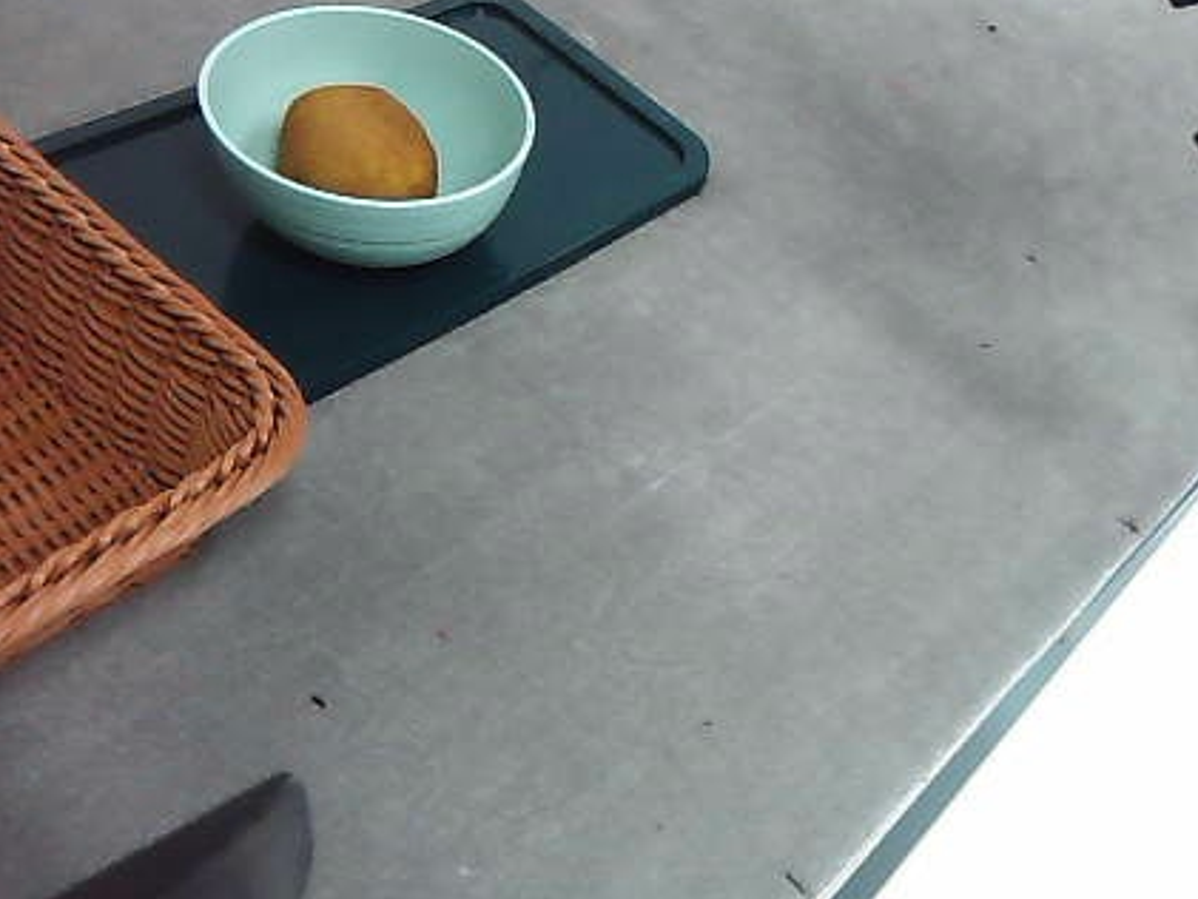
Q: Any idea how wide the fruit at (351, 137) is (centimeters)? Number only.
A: 5.4
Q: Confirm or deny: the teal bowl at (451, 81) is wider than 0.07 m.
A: yes
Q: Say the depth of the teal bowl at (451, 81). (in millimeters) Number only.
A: 534
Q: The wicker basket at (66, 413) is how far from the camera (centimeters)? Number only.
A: 42.7
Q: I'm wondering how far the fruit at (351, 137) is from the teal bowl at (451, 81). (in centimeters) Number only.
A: 6.6
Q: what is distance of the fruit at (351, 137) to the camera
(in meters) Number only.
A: 0.485
